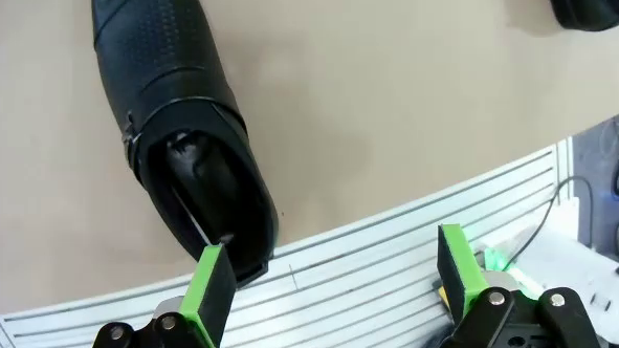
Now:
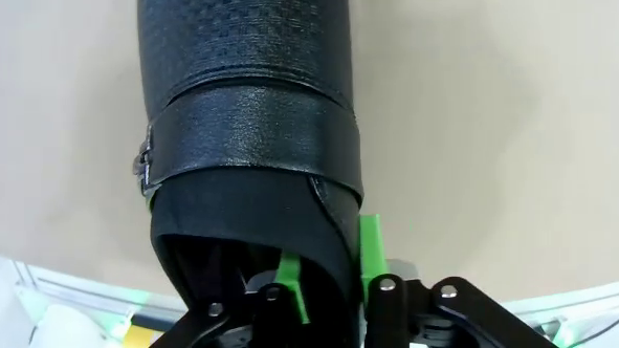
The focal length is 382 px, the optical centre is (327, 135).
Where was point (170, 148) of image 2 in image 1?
[138, 116]
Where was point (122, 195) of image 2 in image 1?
[99, 207]
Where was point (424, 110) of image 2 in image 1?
[270, 90]
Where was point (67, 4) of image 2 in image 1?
[42, 84]
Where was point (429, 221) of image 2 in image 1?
[301, 160]
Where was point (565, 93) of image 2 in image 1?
[356, 53]
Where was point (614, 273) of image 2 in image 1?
[470, 167]
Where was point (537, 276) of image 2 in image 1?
[401, 183]
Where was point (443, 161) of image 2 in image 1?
[293, 118]
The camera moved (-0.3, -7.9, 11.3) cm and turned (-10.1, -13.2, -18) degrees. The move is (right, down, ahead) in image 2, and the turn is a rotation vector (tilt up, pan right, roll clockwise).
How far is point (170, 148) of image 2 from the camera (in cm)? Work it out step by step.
In image 1: (138, 116)
Lens distortion: too large to triangulate
Depth ≈ 10.4 cm
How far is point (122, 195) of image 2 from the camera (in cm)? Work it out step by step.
In image 1: (99, 207)
Lens distortion: too large to triangulate
Depth ≈ 20.3 cm
